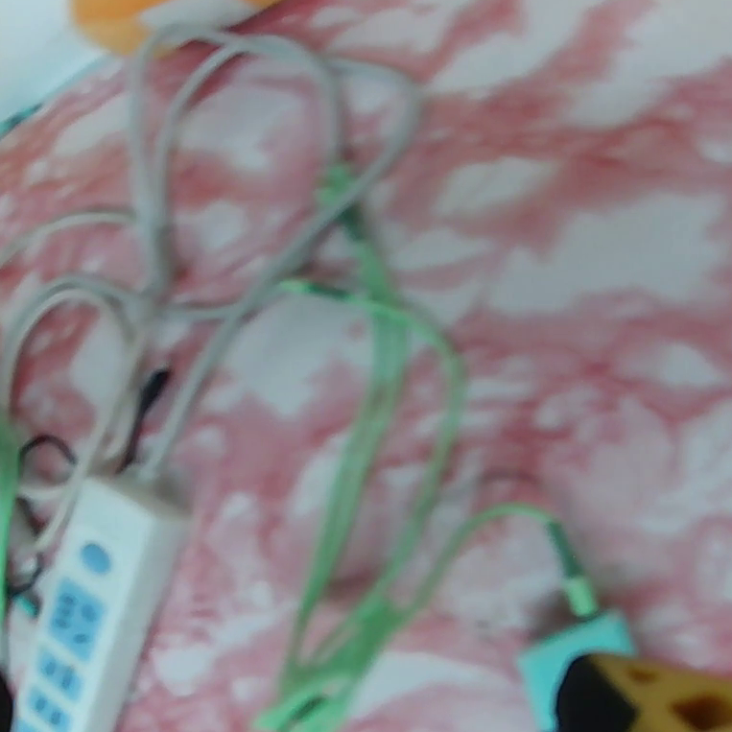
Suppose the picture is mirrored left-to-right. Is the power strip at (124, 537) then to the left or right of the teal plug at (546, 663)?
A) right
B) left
A) right
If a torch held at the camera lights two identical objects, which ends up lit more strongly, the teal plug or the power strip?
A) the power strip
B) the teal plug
B) the teal plug
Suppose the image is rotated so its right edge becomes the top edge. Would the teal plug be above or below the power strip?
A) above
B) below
A) above
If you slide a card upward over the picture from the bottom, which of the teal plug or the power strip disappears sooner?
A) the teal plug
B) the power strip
A) the teal plug
